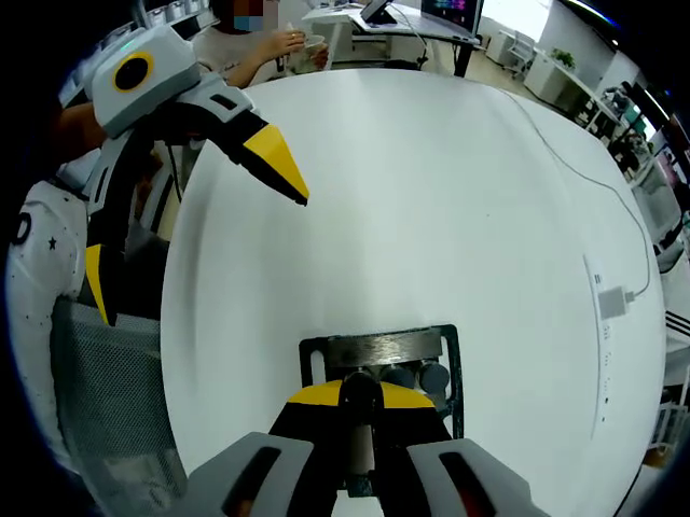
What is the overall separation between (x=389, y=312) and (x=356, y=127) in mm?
244

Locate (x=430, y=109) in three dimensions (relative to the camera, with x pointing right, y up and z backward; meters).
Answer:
(0.120, 0.263, -0.281)

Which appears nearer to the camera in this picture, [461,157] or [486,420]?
[486,420]

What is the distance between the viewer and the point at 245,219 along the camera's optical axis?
22.5cm

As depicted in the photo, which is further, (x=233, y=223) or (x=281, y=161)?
(x=233, y=223)

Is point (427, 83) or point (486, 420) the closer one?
point (486, 420)

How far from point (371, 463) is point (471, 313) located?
15.8 centimetres

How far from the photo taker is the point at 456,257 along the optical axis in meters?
0.21

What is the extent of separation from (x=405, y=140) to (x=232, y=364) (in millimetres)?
324

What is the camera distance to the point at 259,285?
20.3cm

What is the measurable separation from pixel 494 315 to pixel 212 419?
300 mm

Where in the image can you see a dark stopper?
(358,391)

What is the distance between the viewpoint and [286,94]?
30.3 centimetres

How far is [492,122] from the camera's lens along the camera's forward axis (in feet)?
0.92

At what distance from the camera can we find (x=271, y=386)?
177 mm

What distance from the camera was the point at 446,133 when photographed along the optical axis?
10.34 inches

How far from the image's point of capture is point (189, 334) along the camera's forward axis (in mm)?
189

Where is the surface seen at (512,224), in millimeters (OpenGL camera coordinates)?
(186, 59, -220)
